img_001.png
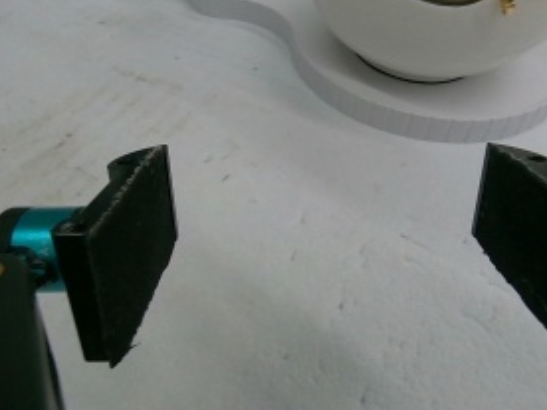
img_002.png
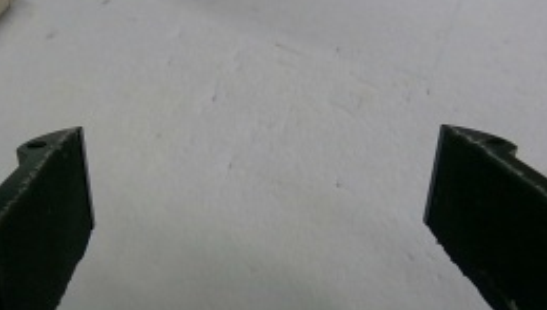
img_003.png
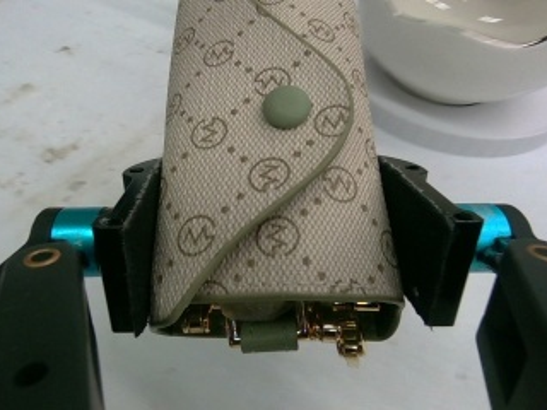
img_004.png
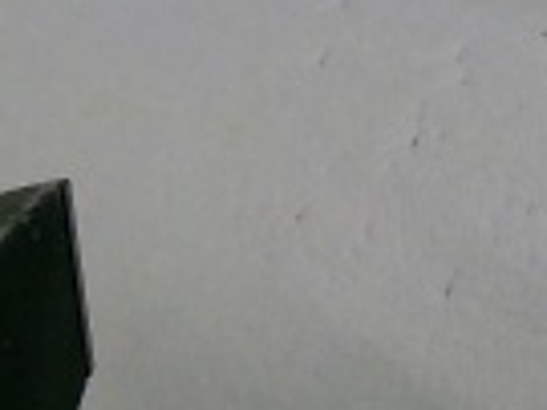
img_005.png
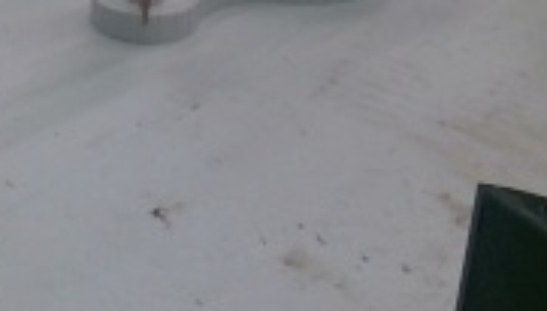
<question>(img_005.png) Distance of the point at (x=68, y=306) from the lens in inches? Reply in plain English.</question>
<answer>From the lens, the point at (x=68, y=306) is about 7.5 inches away.</answer>
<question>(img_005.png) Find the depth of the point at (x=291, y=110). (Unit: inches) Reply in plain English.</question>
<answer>The estimated depth of the point at (x=291, y=110) from the camera is 12.1 inches.</answer>
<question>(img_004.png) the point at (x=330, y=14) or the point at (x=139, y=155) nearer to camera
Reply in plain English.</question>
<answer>Between the point at (x=330, y=14) and the point at (x=139, y=155), the one more in the foreground is the point at (x=139, y=155).</answer>
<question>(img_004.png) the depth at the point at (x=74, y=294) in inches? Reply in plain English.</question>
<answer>In camera coordinates, the point at (x=74, y=294) has a depth of 4.2 inches.</answer>
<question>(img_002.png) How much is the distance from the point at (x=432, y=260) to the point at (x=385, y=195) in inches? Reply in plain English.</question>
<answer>Measured point to point, the point at (x=432, y=260) and the point at (x=385, y=195) are 1.0 inches apart.</answer>
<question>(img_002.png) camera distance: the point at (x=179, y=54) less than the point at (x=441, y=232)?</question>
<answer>no</answer>
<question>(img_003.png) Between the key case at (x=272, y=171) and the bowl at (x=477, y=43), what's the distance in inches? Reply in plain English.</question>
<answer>A string stretched from the key case at (x=272, y=171) to the bowl at (x=477, y=43) would measure 6.1 inches.</answer>
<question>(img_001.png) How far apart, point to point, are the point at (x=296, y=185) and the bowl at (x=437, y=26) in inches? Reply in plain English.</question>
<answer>The real-world distance between the point at (x=296, y=185) and the bowl at (x=437, y=26) is approximately 3.5 inches.</answer>
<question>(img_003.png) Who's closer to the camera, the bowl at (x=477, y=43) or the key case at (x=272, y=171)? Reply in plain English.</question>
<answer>Of the bowl at (x=477, y=43) and the key case at (x=272, y=171), the shallower in depth is the key case.</answer>
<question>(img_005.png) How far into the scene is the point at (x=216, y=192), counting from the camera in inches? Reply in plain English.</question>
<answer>The point at (x=216, y=192) appears at a camera distance of 9.9 inches.</answer>
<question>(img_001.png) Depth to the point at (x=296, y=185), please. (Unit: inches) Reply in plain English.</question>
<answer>The point at (x=296, y=185) sits 7.8 inches from the camera.</answer>
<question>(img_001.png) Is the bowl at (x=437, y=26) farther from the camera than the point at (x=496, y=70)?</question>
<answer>no</answer>
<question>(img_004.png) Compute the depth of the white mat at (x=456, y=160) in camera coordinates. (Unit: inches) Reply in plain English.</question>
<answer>The distance from the camera to the white mat at (x=456, y=160) comes out to 6.4 inches.</answer>
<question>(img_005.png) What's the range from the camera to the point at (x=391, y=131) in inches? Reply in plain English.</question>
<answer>The point at (x=391, y=131) is at a depth of 12.1 inches.</answer>
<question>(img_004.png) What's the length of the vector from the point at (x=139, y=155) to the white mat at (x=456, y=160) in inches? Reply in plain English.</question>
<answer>The actual distance between the point at (x=139, y=155) and the white mat at (x=456, y=160) is close to 2.3 inches.</answer>
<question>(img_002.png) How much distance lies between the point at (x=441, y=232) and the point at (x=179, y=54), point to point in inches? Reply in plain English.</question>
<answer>The distance of the point at (x=441, y=232) from the point at (x=179, y=54) is about 5.1 inches.</answer>
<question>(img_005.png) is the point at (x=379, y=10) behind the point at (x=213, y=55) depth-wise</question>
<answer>yes</answer>
